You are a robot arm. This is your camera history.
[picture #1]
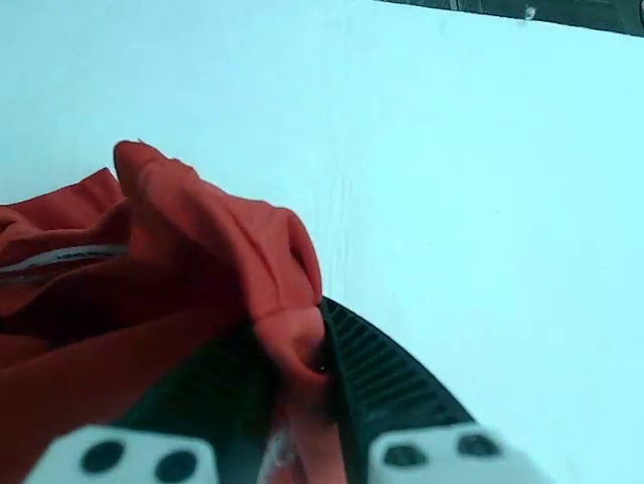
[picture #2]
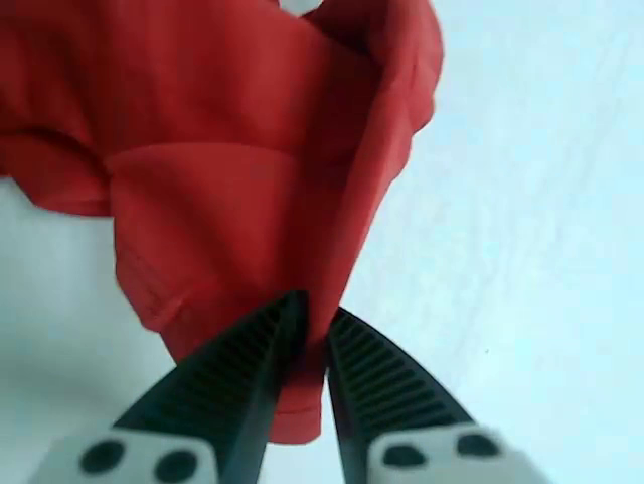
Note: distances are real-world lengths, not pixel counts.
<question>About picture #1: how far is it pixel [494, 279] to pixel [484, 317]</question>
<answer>Roughly 2.5 cm in a straight line.</answer>
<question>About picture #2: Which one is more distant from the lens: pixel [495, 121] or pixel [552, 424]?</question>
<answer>I'd go with pixel [552, 424].</answer>
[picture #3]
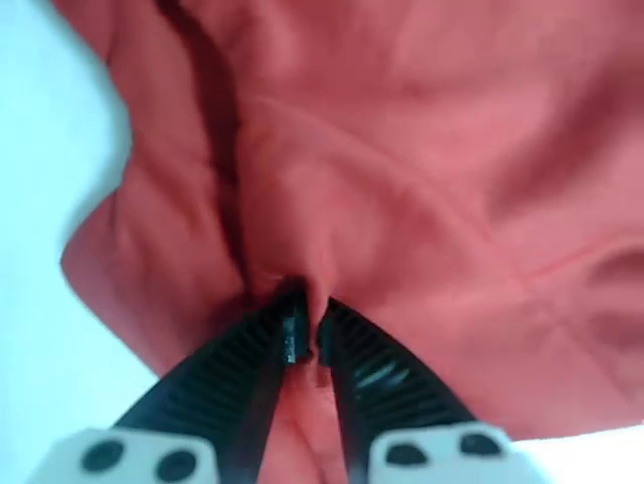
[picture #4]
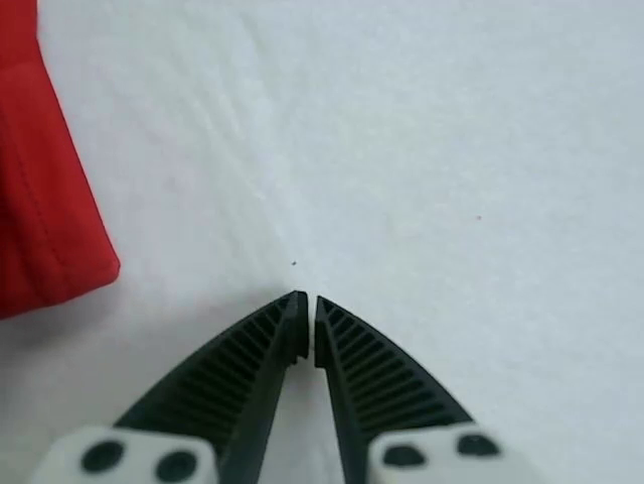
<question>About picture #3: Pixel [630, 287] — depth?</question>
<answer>Looks like 14.2 cm.</answer>
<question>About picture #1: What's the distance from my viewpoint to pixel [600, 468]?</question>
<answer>25.1 cm from the camera.</answer>
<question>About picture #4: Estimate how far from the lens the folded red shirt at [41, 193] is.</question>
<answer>11.8 cm.</answer>
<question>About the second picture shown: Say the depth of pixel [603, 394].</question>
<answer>It's about 24.4 cm away.</answer>
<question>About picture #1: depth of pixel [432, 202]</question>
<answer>Around 29.1 cm.</answer>
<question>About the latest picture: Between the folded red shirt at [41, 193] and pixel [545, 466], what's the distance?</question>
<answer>It's about 16.0 cm.</answer>
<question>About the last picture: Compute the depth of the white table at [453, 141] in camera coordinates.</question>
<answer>Roughly 14.1 cm.</answer>
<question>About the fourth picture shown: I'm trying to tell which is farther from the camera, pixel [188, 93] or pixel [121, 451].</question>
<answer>That would be pixel [188, 93].</answer>
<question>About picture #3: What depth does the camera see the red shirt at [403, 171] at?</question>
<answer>That's 12.4 cm.</answer>
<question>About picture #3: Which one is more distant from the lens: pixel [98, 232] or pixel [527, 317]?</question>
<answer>Pixel [527, 317].</answer>
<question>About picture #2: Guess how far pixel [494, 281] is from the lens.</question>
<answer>Looks like 22.9 cm.</answer>
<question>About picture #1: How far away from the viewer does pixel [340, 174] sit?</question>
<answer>I'd say 28.7 cm.</answer>
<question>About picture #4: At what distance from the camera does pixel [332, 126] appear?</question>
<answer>Somewhere near 13.8 cm.</answer>
